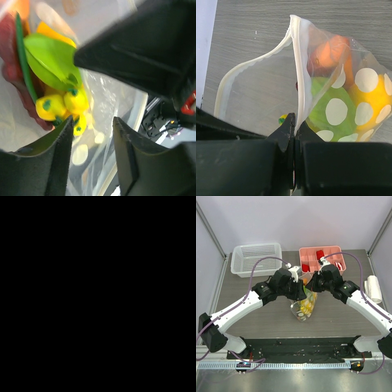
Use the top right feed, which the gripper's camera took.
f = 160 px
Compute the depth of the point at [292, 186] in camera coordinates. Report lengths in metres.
about 0.082 metres
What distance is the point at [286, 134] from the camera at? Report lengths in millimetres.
about 91 millimetres
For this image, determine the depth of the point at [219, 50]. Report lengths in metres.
about 0.596 metres
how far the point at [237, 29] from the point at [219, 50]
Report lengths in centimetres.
about 11.3 centimetres
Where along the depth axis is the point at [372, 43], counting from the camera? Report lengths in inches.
about 12.3 inches
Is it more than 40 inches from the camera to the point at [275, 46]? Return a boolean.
false
